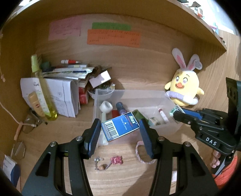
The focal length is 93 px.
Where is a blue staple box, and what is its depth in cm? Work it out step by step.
Pixel: (123, 126)
Endpoints: (103, 132), (136, 119)
Span in pixels = √((136 − 103)² + (132 − 119)²) = 35 px
True span ≈ 4.7 cm
Depth = focal length × true span / span in pixels = 93 × 4.7 / 35 = 12.5 cm
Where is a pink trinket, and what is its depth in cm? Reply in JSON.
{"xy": [116, 160], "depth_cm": 18.7}
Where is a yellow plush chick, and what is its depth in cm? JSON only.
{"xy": [182, 88], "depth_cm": 33.2}
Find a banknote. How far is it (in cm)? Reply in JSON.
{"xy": [174, 109], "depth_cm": 16.7}
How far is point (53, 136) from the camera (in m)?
0.206
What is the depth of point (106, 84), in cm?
35.3
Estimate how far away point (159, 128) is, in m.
0.200
